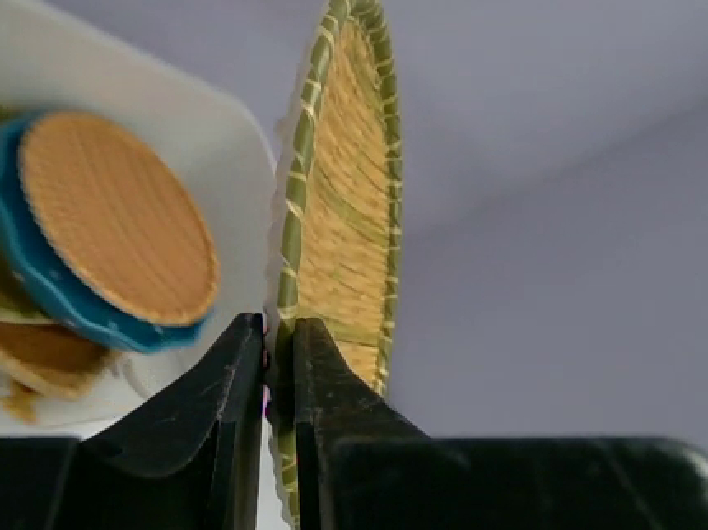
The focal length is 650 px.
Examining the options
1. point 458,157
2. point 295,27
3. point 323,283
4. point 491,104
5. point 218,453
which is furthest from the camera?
point 458,157

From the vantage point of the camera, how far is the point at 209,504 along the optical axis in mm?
60

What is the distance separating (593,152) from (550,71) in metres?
0.197

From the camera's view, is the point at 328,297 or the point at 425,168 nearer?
the point at 328,297

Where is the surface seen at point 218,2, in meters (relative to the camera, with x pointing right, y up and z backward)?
(-0.120, 0.232, -0.556)

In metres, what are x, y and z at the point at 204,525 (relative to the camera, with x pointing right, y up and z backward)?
(-0.014, -0.024, -0.058)

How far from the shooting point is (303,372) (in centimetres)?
10.5

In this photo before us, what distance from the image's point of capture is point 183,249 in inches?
18.82

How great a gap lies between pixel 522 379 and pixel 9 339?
69.4 cm

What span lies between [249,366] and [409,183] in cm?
82.7

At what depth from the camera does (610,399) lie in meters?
0.831

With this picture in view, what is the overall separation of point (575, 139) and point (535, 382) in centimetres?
33.8

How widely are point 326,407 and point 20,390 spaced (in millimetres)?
315

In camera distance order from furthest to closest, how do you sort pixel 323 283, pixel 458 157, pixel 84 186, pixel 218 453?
1. pixel 458 157
2. pixel 84 186
3. pixel 323 283
4. pixel 218 453

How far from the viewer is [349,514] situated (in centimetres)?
3.2

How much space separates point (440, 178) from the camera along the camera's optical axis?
3.038 feet

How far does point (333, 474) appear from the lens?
33mm

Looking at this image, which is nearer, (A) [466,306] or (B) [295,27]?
(B) [295,27]

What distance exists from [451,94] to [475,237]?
0.273 meters

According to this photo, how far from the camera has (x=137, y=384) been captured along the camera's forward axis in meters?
0.517

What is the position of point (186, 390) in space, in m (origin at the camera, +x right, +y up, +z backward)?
(-0.025, -0.019, -0.095)

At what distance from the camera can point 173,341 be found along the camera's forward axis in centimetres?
41.7

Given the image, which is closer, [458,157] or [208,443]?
[208,443]
